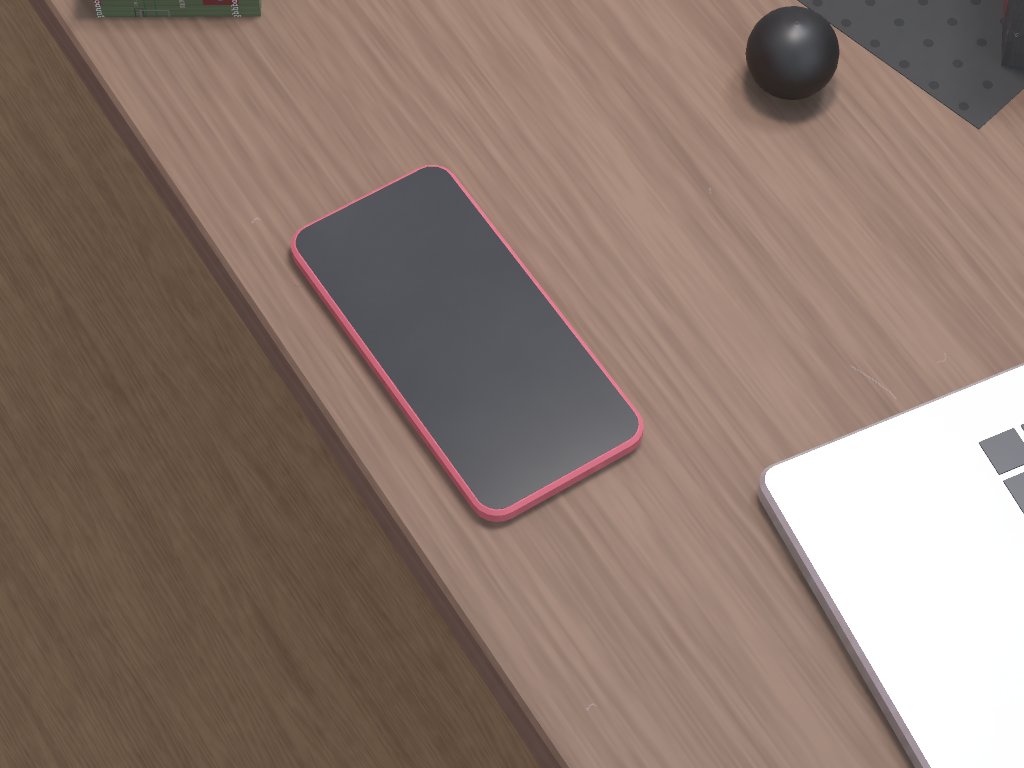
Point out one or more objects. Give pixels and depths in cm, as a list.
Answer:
- ball [792,52]: 110.1 cm

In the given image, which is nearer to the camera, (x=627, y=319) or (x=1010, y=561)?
(x=1010, y=561)

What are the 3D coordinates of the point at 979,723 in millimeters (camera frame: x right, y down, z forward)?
(172, 125, 965)

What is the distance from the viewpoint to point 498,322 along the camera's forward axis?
106.1cm

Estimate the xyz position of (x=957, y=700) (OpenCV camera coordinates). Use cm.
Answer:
(16.5, 11.7, 97.0)

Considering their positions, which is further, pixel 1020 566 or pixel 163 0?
pixel 163 0

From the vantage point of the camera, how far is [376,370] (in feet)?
3.45

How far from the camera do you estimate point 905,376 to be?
1059mm

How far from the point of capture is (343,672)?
6.064 ft

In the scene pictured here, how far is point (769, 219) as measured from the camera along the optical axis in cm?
109.9

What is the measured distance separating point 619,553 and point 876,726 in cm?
11.9

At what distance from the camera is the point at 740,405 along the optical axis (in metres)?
1.05

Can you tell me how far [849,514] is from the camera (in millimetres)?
1011

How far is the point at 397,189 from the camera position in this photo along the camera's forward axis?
109.6 cm

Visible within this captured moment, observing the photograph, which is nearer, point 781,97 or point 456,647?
point 781,97

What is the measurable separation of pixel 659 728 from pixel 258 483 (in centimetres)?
98.3

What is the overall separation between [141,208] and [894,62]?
1.02m

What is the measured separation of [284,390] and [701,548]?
0.99m
